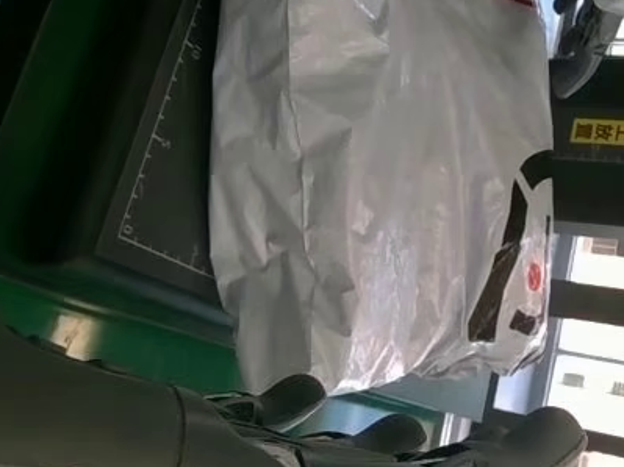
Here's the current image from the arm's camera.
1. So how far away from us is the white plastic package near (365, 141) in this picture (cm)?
35.1 centimeters.
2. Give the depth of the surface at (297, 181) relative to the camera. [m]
0.330 meters.
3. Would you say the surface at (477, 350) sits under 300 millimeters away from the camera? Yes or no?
No.
